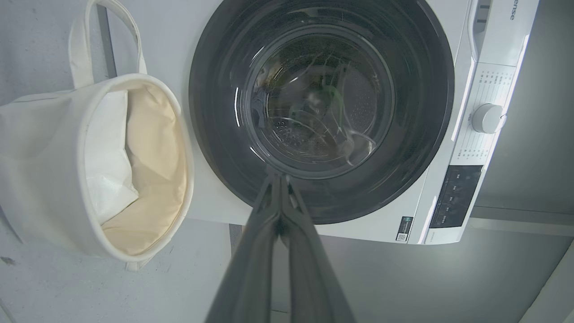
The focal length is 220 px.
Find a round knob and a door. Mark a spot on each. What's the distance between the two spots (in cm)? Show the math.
Round knob: at (486, 119), depth ≈ 39.5 cm
Door: at (421, 89), depth ≈ 39.1 cm
Offset across the image ≈ 13.9 cm
Depth offset = 39.5 − 39.1 = 0.4 cm
Distance = √(offset across the image² + depth offset²) = √(13.9² + 0.4²) = 13.9 cm
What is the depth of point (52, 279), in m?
0.45
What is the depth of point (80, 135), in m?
0.23
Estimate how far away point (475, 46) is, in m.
0.38
